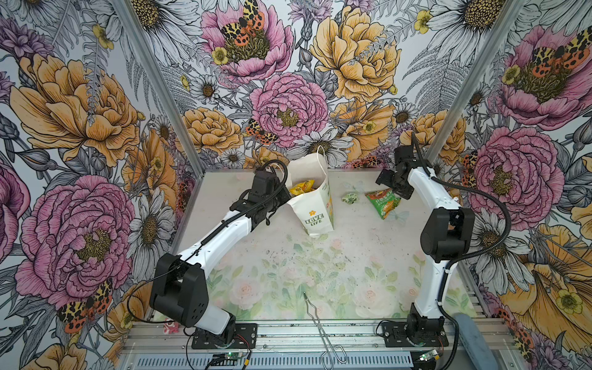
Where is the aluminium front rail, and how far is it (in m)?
(333, 346), 0.742 m
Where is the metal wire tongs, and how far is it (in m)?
(327, 359), 0.719 m
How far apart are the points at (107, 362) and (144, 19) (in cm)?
105.9
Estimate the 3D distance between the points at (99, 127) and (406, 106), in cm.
108.5
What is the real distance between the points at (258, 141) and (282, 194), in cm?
47.6
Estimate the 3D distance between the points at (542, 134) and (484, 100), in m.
0.268
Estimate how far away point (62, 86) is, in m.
0.551
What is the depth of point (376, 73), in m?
0.904
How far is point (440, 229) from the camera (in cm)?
55.3
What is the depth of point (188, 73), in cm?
89.3
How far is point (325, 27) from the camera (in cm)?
79.0
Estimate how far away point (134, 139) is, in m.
0.787
